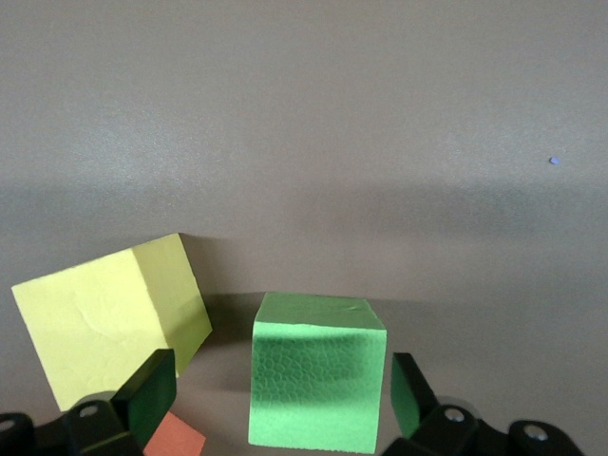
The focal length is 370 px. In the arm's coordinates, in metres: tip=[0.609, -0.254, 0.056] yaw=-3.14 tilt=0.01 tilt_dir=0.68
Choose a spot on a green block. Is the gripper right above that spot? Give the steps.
Green block: pixel (319, 346)
Where the gripper would land: (284, 367)
Error right in the picture: about 0.016 m
Error up in the picture: about 0.010 m
Picture right, in the arm's axes = (cos(yaw), sin(yaw)) = (cos(-3.14), sin(-3.14)) = (-1.000, -0.002)
Picture up, in the arm's axes = (-sin(yaw), cos(yaw)) = (0.002, -1.000)
Move = error right * picture right + error up * picture up = 0.016 * (-1.000, -0.002) + 0.010 * (0.002, -1.000) = (-0.016, -0.010) m
Goal = tip + move = (0.609, -0.254) + (-0.016, -0.010) = (0.593, -0.264) m
Length of the move = sqrt((-0.016)^2 + (-0.010)^2) = 0.019 m
Lined up (within 0.02 m)? 0.019 < 0.02, so yes
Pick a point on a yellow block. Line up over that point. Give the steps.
Yellow block: pixel (98, 315)
Where the gripper would land: (284, 367)
Error right in the picture: about -0.085 m
Error up in the picture: about 0.025 m
Picture right, in the arm's axes = (cos(yaw), sin(yaw)) = (cos(-3.14), sin(-3.14)) = (-1.000, -0.002)
Picture up, in the arm's axes = (-sin(yaw), cos(yaw)) = (0.002, -1.000)
Move = error right * picture right + error up * picture up = -0.085 * (-1.000, -0.002) + 0.025 * (0.002, -1.000) = (0.085, -0.025) m
Goal = tip + move = (0.609, -0.254) + (0.085, -0.025) = (0.694, -0.279) m
Length of the move = sqrt(0.085^2 + (-0.025)^2) = 0.089 m
Lined up before moving (within 0.02 m)? 0.089 >= 0.02, so no
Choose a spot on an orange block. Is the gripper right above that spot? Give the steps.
Orange block: pixel (174, 439)
Where the gripper would land: (284, 367)
Error right in the picture: about -0.072 m
Error up in the picture: about -0.067 m
Picture right, in the arm's axes = (cos(yaw), sin(yaw)) = (cos(-3.14), sin(-3.14)) = (-1.000, -0.002)
Picture up, in the arm's axes = (-sin(yaw), cos(yaw)) = (0.002, -1.000)
Move = error right * picture right + error up * picture up = -0.072 * (-1.000, -0.002) + (-0.067) * (0.002, -1.000) = (0.072, 0.067) m
Goal = tip + move = (0.609, -0.254) + (0.072, 0.067) = (0.681, -0.187) m
Length of the move = sqrt(0.072^2 + 0.067^2) = 0.098 m
Lined up (within 0.02 m)? 0.098 >= 0.02, so no
